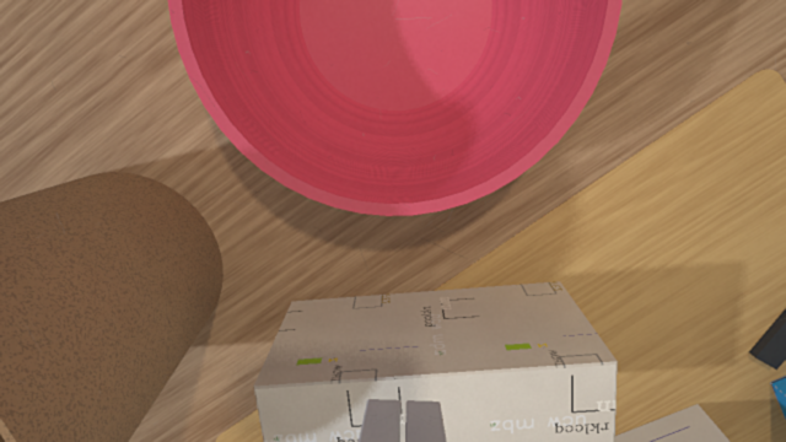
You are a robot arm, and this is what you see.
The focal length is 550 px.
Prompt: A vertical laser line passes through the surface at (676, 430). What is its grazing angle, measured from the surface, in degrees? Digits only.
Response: 0

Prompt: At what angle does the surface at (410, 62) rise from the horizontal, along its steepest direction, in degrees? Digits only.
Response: 0

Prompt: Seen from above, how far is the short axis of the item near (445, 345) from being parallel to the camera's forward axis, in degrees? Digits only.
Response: 5

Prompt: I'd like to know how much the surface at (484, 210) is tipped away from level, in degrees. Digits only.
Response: 0

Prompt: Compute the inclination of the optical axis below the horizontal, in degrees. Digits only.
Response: 74

